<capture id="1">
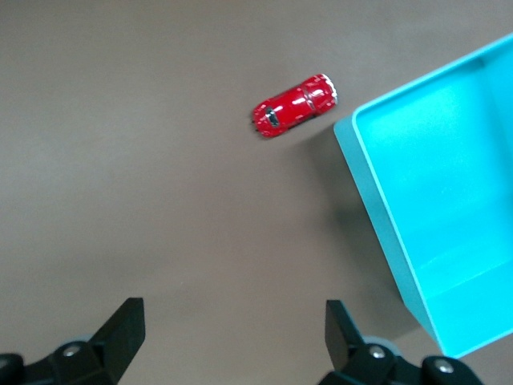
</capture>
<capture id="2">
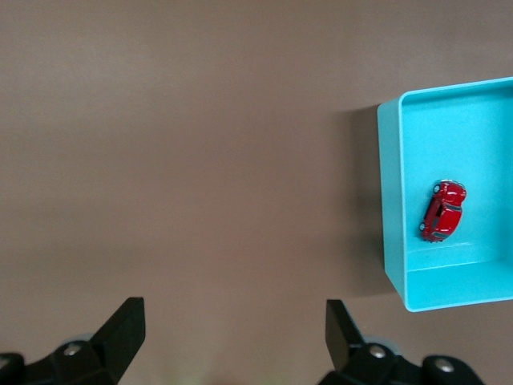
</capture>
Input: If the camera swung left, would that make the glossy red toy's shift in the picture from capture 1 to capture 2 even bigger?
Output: yes
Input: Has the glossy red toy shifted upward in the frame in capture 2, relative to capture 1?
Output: no
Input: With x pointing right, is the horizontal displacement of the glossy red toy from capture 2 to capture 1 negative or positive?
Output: negative
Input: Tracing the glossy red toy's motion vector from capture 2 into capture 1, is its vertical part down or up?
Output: up
